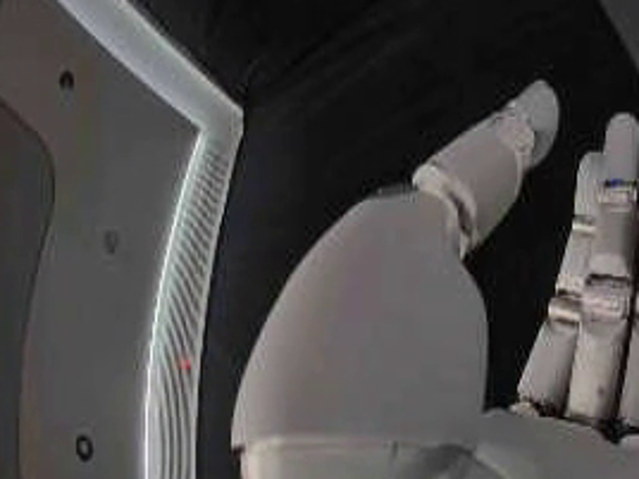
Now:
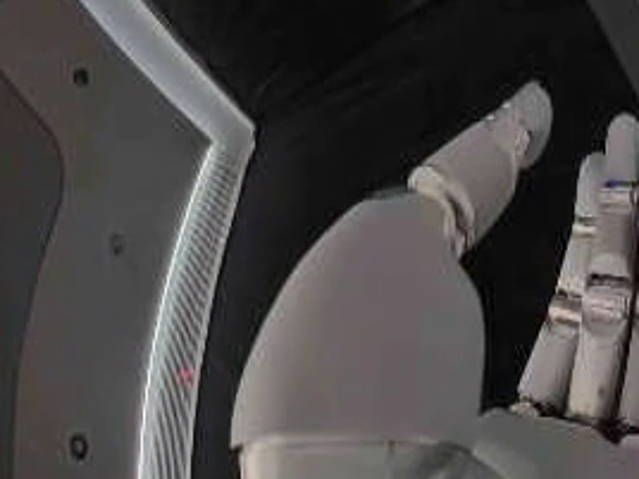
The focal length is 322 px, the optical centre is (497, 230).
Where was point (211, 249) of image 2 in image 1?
[205, 236]
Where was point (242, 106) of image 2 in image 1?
[228, 90]
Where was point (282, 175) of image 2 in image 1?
[272, 156]
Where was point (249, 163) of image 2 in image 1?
[239, 147]
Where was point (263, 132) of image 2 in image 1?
[251, 114]
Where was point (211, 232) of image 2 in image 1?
[203, 220]
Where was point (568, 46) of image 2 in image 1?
[553, 1]
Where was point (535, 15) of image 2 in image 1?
out of view
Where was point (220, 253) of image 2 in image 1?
[215, 241]
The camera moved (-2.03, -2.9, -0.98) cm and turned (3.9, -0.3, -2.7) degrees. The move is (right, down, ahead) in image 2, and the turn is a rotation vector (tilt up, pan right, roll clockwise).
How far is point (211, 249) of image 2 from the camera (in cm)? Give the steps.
Match in image 1: (205, 236)
Lens distortion: too large to triangulate
Estimated depth ≈ 115.0 cm
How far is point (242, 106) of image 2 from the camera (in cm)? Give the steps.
Match in image 1: (228, 90)
Lens distortion: too large to triangulate
Estimated depth ≈ 139.2 cm
